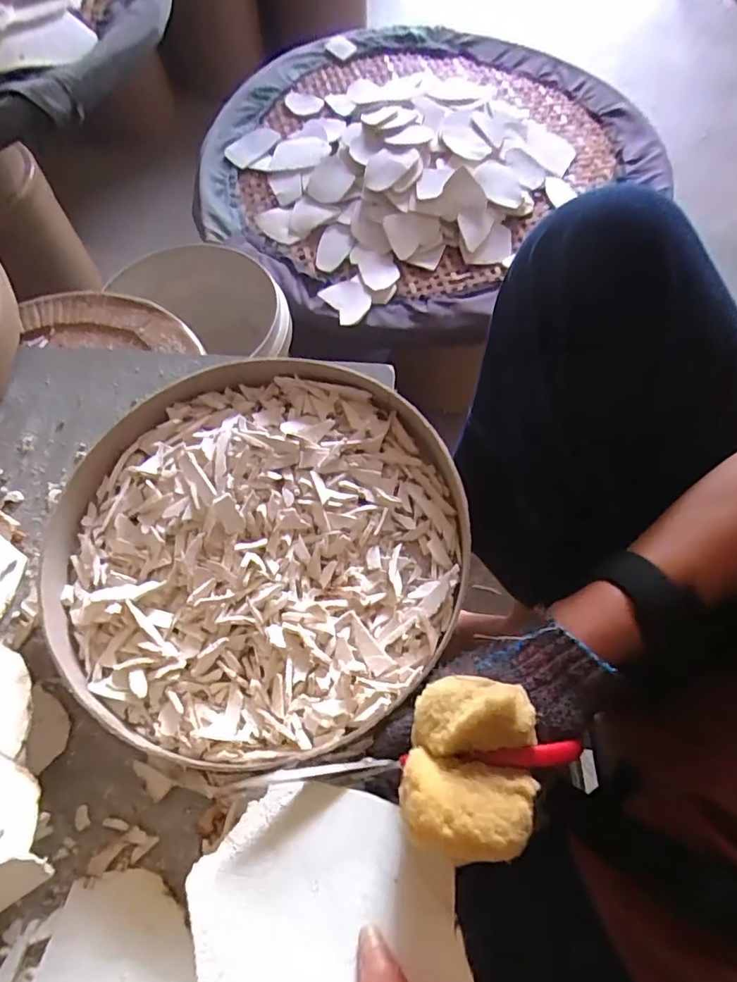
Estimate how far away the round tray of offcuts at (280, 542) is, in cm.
40.5
